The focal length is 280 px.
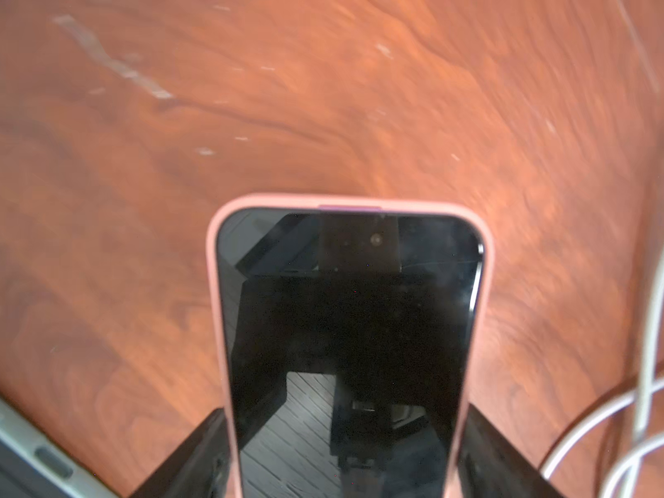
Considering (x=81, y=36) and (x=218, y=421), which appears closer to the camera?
(x=218, y=421)

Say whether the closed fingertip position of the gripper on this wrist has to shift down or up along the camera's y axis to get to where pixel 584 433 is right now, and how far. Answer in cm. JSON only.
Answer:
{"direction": "down", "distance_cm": 4.3}

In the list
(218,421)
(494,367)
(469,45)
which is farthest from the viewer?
(494,367)

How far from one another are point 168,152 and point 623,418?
0.264 metres

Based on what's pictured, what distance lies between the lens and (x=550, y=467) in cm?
14.5

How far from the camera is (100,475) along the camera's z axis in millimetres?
160

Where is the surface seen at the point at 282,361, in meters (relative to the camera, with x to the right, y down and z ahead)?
(-0.014, 0.031, 0.082)

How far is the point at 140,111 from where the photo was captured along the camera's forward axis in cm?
13.0

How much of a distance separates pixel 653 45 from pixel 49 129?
0.269m

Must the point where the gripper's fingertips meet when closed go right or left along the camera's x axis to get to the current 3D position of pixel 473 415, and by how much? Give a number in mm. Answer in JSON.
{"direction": "right", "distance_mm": 37}

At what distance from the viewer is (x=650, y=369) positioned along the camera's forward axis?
13.1 cm

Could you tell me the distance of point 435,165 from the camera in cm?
12.6

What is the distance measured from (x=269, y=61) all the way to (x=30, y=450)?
0.217 meters

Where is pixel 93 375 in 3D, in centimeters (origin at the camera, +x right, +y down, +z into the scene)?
(-12.3, 6.1, 15.0)

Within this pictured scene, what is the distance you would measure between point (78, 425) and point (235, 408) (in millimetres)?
137

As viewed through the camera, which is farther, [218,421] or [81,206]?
[81,206]

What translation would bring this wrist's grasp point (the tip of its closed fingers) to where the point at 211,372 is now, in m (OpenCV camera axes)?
(-0.067, 0.009, 0.052)

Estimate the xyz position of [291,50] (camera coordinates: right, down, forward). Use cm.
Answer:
(-1.7, -8.0, 12.2)

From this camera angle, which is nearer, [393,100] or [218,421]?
[218,421]

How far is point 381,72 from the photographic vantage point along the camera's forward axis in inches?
4.79

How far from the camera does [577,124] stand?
120 mm

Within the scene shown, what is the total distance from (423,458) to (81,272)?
16.8cm

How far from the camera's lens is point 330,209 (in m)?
0.075

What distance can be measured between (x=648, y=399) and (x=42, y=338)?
31.0 centimetres

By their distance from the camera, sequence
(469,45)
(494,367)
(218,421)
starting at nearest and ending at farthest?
(218,421) → (469,45) → (494,367)

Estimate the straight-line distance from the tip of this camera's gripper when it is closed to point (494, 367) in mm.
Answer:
91

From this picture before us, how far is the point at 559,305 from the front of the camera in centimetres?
13.2
